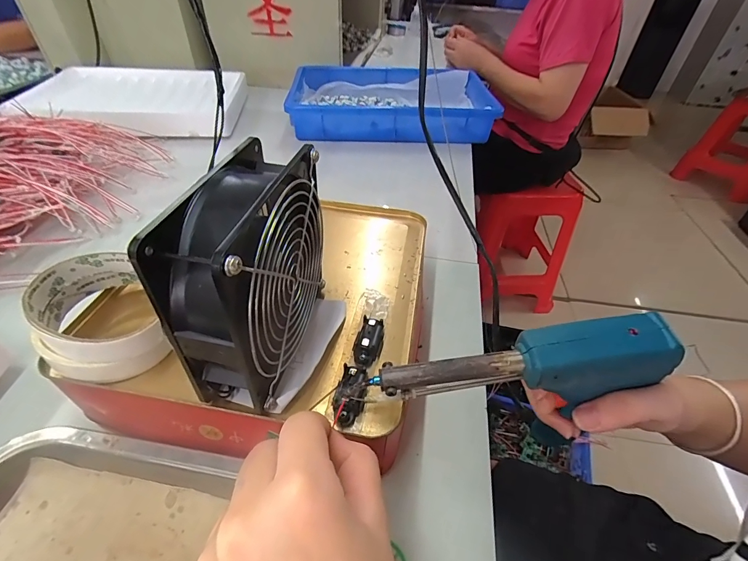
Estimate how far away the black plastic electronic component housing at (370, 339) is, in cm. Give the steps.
Edge pixels: (374, 318), (362, 367)
Actual size ≈ 3.5 cm
Size in the image = √((374 - 362)² + (367 - 318)²) = 50 px
Focal length ≈ 370 px
Depth = focal length × actual size / size in the image = 370 × 3.5 / 50 = 25.9 cm
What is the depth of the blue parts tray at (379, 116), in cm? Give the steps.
Edge pixels: (283, 102), (502, 106)
Actual size ≈ 42.0 cm
Size in the image = √((502 - 283)² + (106 - 102)²) = 219 px
Depth = focal length × actual size / size in the image = 370 × 42.0 / 219 = 71.0 cm
